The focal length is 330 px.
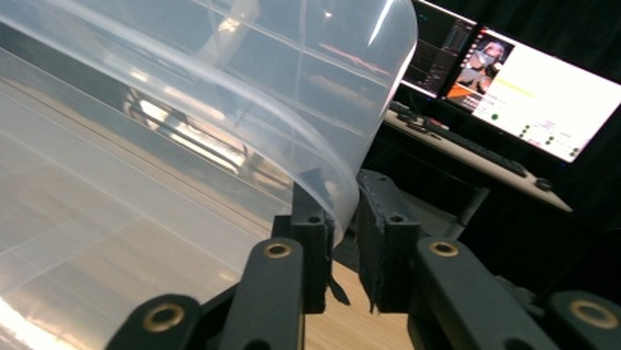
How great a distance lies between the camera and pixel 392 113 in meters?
1.28

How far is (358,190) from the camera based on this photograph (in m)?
0.10

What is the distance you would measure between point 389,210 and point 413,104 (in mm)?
1590

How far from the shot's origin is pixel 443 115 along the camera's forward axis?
1547mm

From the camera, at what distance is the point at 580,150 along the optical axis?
139.3 cm

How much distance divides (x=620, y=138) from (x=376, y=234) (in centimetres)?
223.6

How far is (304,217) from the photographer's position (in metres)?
0.08

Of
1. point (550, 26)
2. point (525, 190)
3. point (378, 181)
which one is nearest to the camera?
point (378, 181)

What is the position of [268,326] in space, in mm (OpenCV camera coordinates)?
(-7, 24, 52)

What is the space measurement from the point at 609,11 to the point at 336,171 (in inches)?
82.69

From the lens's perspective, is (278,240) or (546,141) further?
(546,141)

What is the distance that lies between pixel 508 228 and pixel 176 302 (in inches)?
88.43

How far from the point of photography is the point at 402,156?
1881 millimetres

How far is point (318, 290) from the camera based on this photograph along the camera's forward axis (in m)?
0.08

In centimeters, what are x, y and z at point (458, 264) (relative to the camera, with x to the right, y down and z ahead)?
(3.0, 1.8, 6.6)

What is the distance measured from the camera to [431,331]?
0.07 meters

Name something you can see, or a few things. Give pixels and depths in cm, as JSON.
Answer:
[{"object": "lit monitor", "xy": [537, 98], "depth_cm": 138.4}]

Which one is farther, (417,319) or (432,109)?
(432,109)
